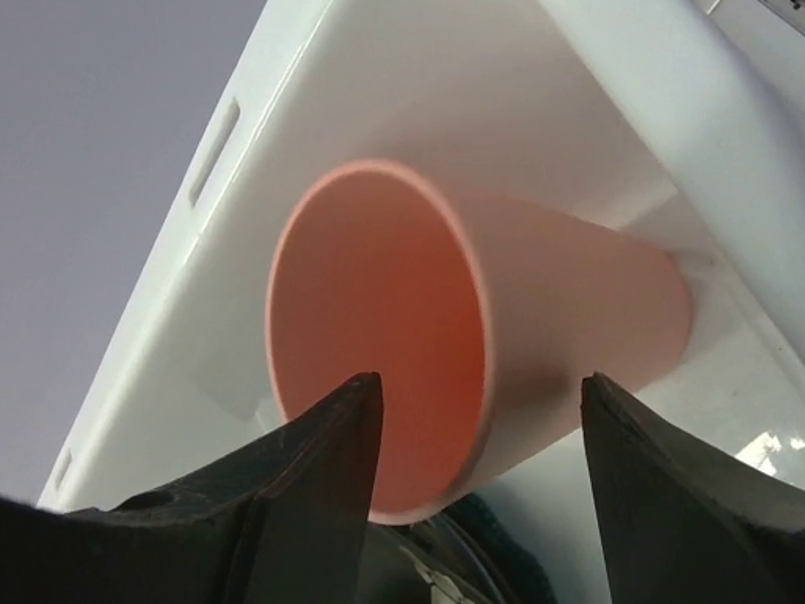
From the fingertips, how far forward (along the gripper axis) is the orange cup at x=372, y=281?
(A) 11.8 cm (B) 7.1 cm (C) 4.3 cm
C
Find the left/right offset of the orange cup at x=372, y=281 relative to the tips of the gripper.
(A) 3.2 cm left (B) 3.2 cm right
A
